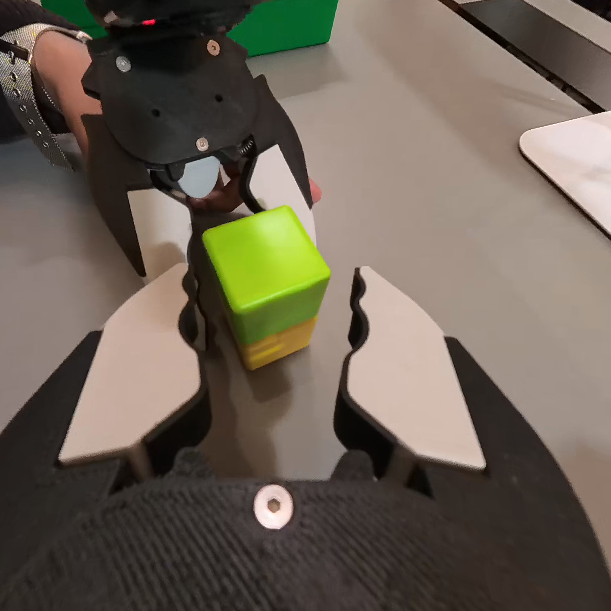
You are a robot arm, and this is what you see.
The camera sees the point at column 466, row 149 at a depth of 29.8 cm.
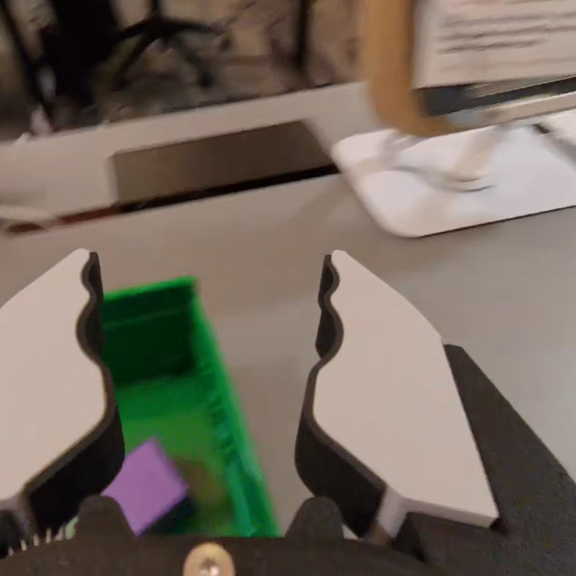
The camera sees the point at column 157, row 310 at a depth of 26.2 cm.
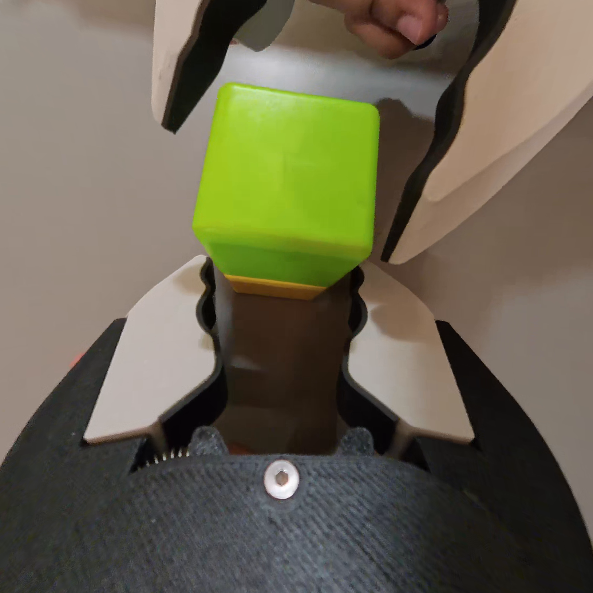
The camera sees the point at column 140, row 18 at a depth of 15.9 cm.
